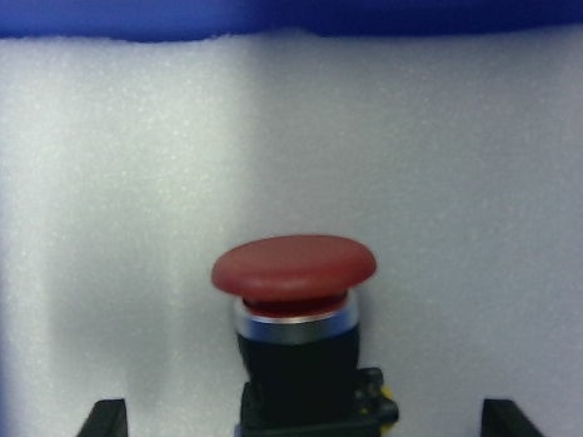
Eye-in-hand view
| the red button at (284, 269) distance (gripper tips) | 5.6 centimeters |
